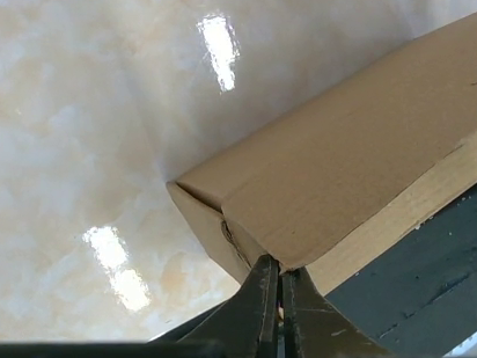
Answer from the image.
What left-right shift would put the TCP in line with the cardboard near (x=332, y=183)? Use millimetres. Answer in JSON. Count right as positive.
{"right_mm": 16}
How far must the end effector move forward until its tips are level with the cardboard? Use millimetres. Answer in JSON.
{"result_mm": 18}
